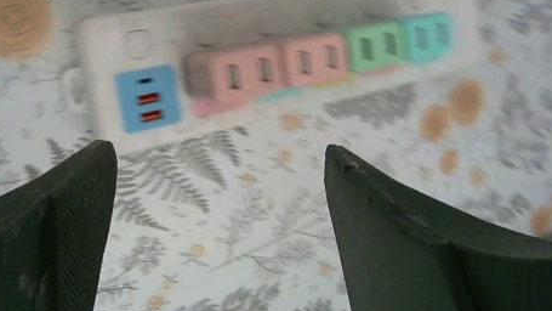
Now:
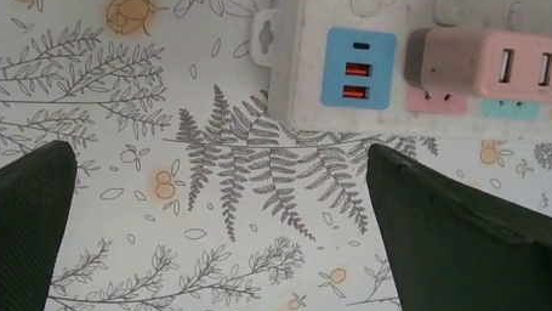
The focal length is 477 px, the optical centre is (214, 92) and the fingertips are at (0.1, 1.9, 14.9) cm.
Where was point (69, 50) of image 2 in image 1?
out of view
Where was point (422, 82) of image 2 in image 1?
[197, 95]
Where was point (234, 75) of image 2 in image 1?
[61, 126]
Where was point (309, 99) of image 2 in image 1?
[115, 132]
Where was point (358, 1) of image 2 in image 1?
[132, 49]
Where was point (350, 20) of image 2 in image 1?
[130, 64]
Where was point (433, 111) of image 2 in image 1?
[219, 110]
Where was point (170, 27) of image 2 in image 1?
out of view
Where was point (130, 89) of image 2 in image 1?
out of view
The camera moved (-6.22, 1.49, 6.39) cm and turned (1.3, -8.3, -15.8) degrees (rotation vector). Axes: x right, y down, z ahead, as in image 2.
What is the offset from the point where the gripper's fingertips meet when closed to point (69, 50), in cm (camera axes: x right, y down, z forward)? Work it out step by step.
In image 1: out of view, so can't triangulate
Depth ≈ 20.9 cm
Right of the camera = (x − centre x) × depth / focal length = (69 − 214) × 20.9 / 477 = -6.4 cm
Down from the camera = (y − centre y) × depth / focal length = (50 − 92) × 20.9 / 477 = -1.8 cm
Offset = (right, down, depth) − fingertips = (-6.4, -1.8, 20.9) − (0.1, 1.9, 14.9) = (-6.5, -3.7, 6.0) cm
Is that point where the fingertips would close? no
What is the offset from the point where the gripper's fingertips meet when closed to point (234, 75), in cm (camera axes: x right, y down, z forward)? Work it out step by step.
In image 1: (61, 126)
Lens distortion: small
Corrected for the turn = (61, 126) rotated by (-1.3, 8.3, 15.8) degrees = (129, 103)
Parallax in x = 129 − 234 = -105 px
Pixels from centre = 129 − 214 = -85 px
Depth = (focal length × move right − pixels from centre × move ahead) / parallax = (477 × (-6.22) − (-85) × 6.39) / (-105) = (-2966.94 − (-543.15)) / (-105) = -2423.79 / (-105) = 23.1 cm
Right of the camera = (x − centre x) × depth / focal length = (234 − 214) × 23.1 / 477 = 1.0 cm
Down from the camera = (y − centre y) × depth / focal length = (75 − 92) × 23.1 / 477 = -0.8 cm
Offset = (right, down, depth) − fingertips = (1.0, -0.8, 23.1) − (0.1, 1.9, 14.9) = (0.9, -2.7, 8.2) cm
Is that point where the fingertips would close? no
